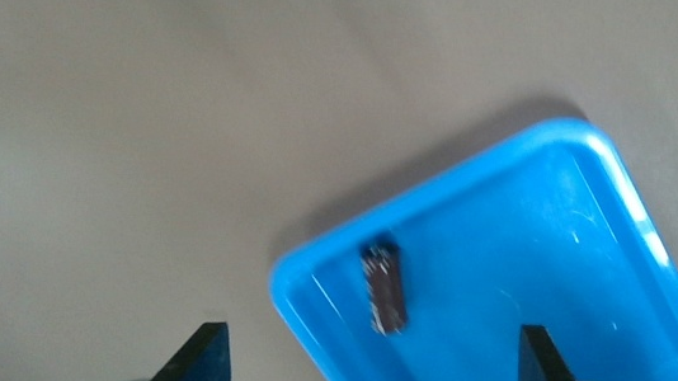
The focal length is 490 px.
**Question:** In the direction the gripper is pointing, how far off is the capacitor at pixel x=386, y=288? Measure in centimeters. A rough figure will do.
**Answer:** 18

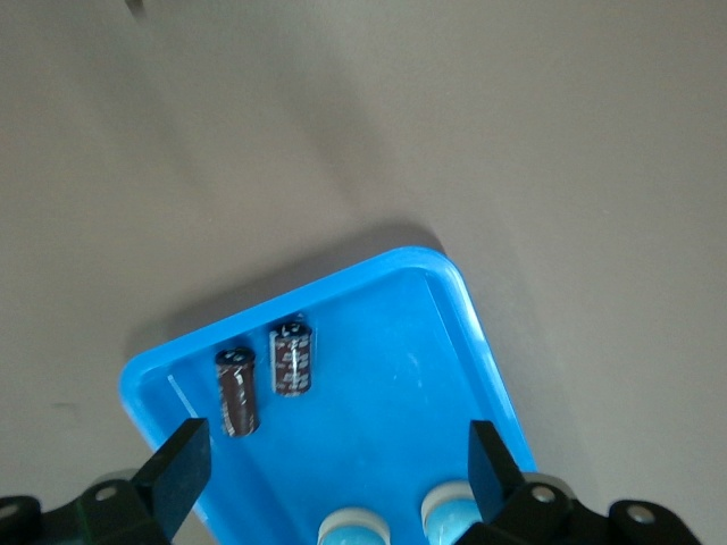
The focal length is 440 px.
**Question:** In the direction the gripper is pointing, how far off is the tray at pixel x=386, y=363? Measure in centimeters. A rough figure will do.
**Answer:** 17

